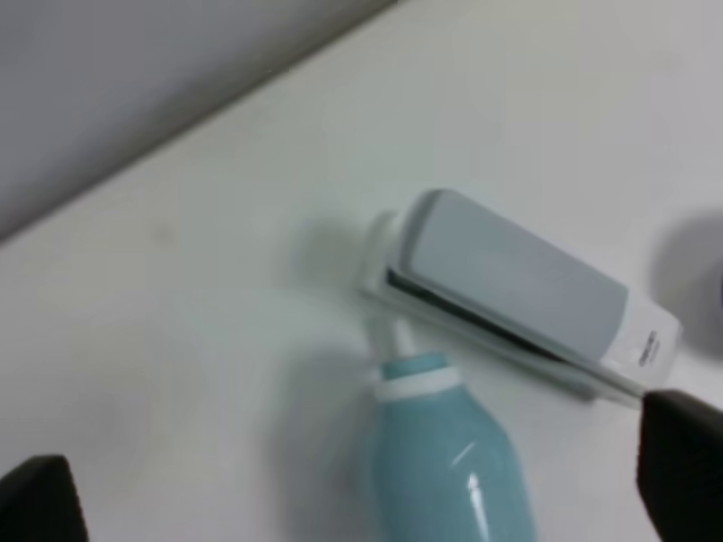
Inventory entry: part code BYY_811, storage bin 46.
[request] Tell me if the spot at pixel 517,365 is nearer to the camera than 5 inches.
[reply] No.
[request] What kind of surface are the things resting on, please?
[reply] A plain, whitish surface
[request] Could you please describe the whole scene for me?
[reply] A grey and white stapler lies at an angle on a pale surface, with a blue-teal, bottle-shaped object with a white band near its top just below it. Dark gripper fingertips show at the lower left and right edges, and part of another dark object is cut off at the right. A grey area fills the upper left corner.
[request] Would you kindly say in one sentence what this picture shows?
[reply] The picture shows a stapler and a blue-teal, bottle-shaped object on a pale surface, with dark gripper tips at the edges.
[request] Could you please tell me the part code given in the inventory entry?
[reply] The part code is BYY_811.
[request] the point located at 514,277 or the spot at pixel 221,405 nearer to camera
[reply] point located at 514,277
